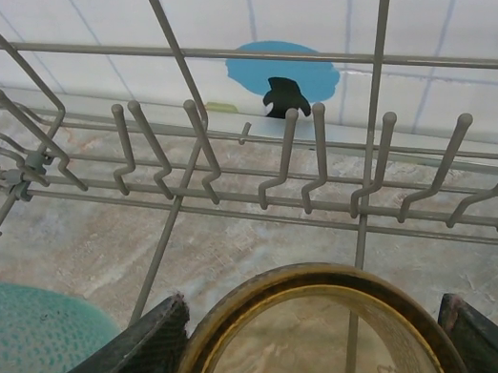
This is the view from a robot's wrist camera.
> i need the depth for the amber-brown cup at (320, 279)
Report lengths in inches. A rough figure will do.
3 inches.
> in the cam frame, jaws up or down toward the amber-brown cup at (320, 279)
Up.
